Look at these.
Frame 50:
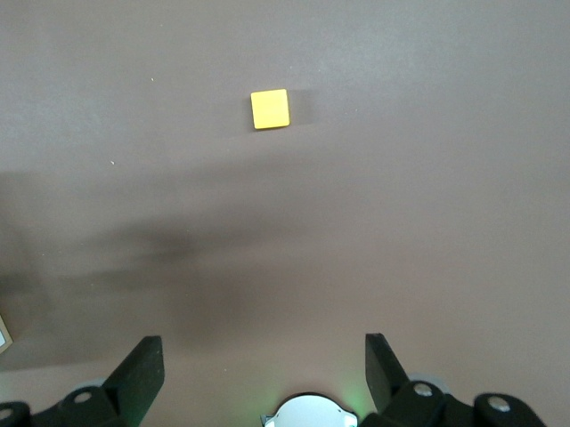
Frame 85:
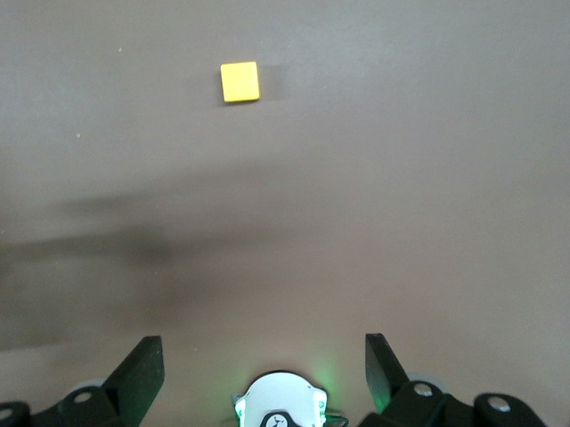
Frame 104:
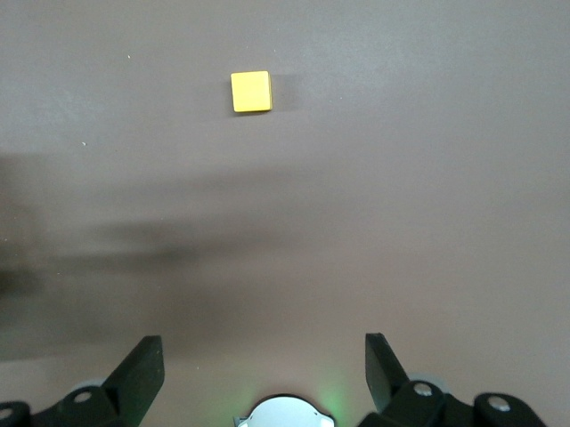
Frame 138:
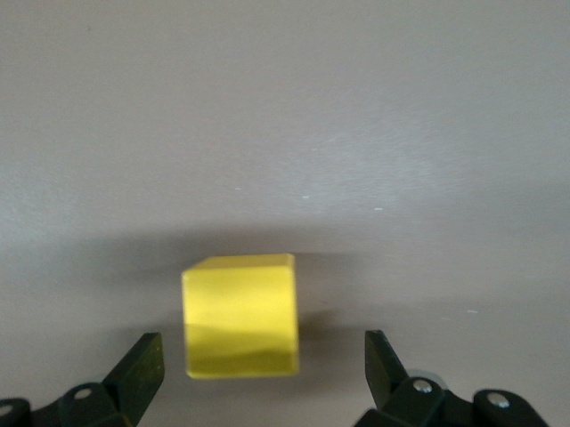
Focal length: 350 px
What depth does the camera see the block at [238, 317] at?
15.4 centimetres
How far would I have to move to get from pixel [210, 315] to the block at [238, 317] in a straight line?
1.3 centimetres
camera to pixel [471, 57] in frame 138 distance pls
19.3 centimetres
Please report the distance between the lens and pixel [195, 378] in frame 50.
68.7 centimetres
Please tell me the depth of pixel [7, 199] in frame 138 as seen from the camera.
20.1 centimetres
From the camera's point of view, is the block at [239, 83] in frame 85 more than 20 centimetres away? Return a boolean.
true
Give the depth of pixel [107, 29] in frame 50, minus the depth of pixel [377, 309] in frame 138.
30.1 centimetres
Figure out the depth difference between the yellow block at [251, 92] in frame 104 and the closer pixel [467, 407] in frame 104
36.7 centimetres
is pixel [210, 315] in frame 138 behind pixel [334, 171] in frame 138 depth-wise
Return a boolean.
false
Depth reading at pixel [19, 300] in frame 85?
63.3 centimetres
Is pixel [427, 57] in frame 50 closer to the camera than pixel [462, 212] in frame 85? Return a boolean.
true
